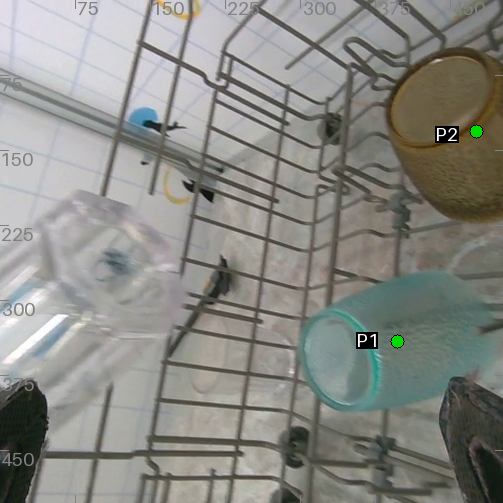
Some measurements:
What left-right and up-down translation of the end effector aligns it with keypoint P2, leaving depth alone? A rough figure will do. right 10 centimeters, up 4 centimeters
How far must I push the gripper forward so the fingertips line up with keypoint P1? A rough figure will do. 9 centimeters
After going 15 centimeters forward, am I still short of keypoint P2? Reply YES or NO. NO
